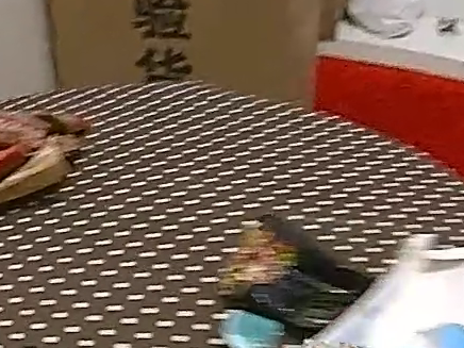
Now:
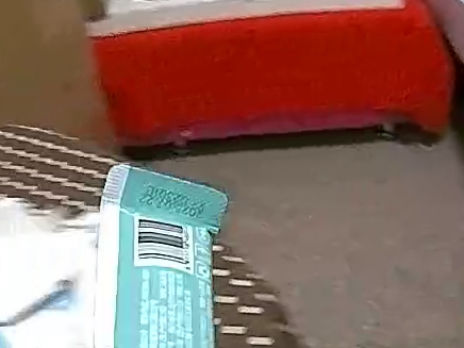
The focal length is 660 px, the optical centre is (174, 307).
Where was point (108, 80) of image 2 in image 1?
[318, 98]
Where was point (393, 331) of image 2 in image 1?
out of view
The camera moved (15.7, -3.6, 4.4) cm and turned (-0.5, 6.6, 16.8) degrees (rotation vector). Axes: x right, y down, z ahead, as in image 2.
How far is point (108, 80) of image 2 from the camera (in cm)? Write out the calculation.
In image 1: (318, 98)
Lens distortion: too large to triangulate
Estimated depth ≈ 137.2 cm
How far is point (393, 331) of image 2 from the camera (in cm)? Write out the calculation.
In image 1: out of view, so can't triangulate
Estimated depth ≈ 110.7 cm
